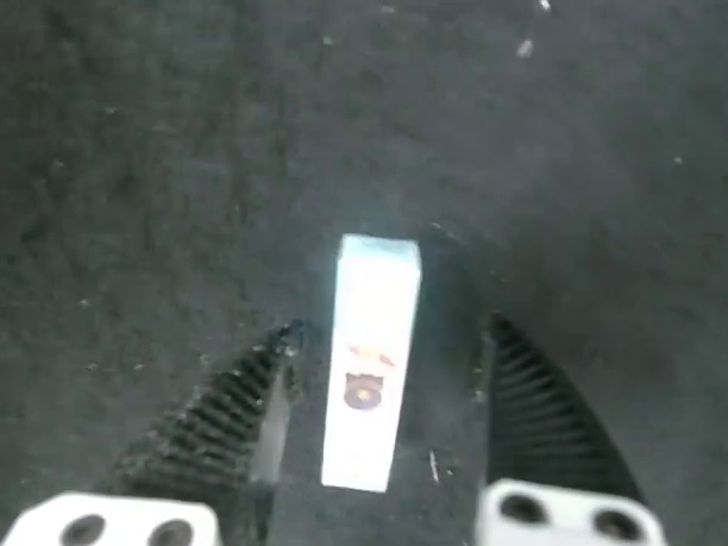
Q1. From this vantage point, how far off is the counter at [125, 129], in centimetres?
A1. 11.1

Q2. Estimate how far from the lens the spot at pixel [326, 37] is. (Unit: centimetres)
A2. 10.4

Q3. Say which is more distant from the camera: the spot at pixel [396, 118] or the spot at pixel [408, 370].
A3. spot at pixel [408, 370]

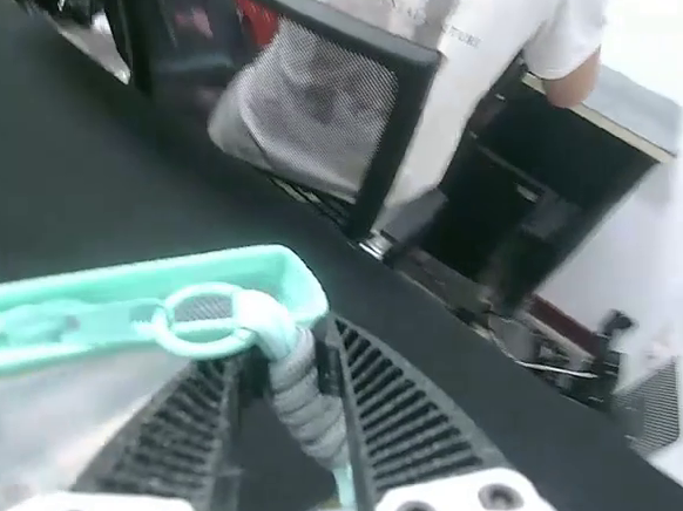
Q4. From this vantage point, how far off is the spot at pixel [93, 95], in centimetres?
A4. 54.9

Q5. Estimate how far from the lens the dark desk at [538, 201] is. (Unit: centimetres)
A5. 140.5

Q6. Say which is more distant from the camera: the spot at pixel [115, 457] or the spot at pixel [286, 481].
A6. spot at pixel [286, 481]

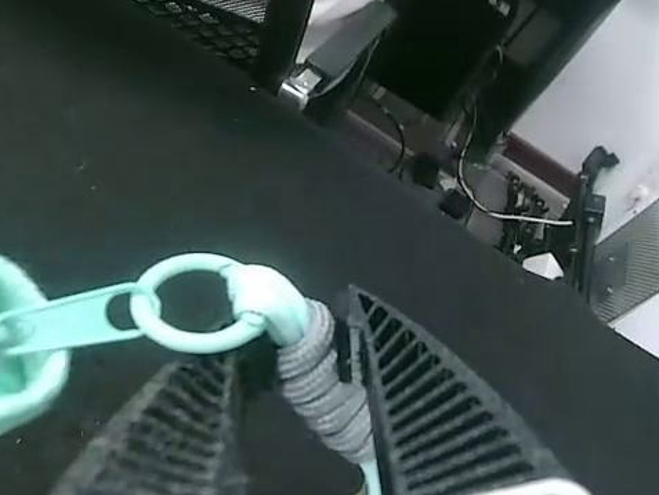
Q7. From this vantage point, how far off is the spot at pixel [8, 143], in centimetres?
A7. 35.3

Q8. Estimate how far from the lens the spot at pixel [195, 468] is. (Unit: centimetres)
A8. 8.9

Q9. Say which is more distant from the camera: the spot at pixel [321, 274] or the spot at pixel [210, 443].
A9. spot at pixel [321, 274]

